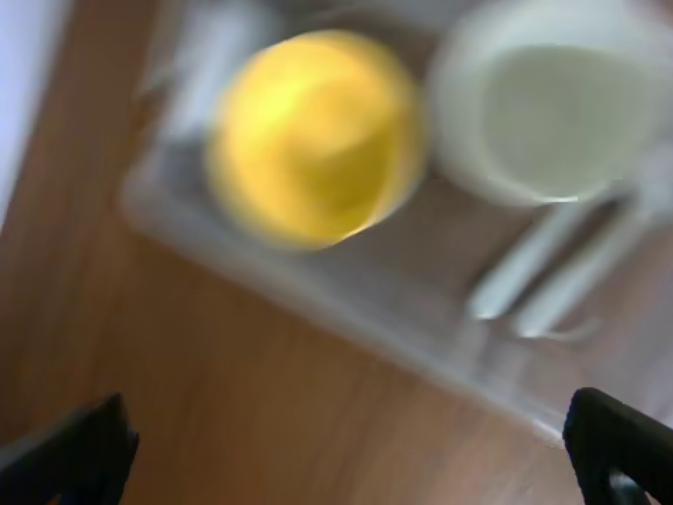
How far do you reckon the cutlery at pixel (583, 272) is from the yellow bowl at pixel (313, 136)?
Approximately 0.205 m
does the cutlery at pixel (583, 272) sit further than 0.2 m away from the lens
Yes
So how far away from us is the spot at pixel (225, 169) in this picture?
Approximately 0.294 m
Q: distance between the spot at pixel (468, 244) and the cup at pixel (557, 97)?
Approximately 0.109 m
Quick one: the yellow bowl at pixel (313, 136) nearer the lens than the spot at pixel (83, 268)?
Yes
Looking at this photo, would you say the spot at pixel (325, 477) is nearer to the camera than the cup at pixel (557, 97)?
No
